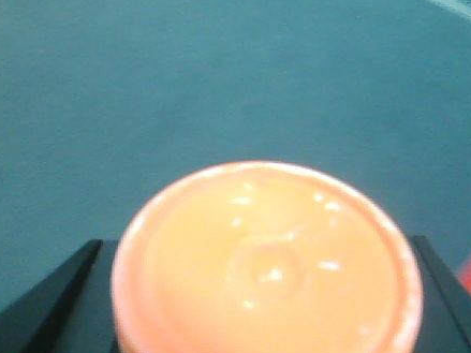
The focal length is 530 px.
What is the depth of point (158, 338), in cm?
7.5
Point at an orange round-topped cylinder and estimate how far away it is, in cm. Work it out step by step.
Position in the image: (266, 284)
Edges: (112, 282), (420, 282)
Size in the image = 420 - 112 = 308 px
True size ≈ 4.8 cm
Depth = focal length * true size / size in the image = 530 * 4.8 / 308 = 8.3 cm
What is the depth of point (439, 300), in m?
0.092
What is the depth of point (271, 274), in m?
0.085
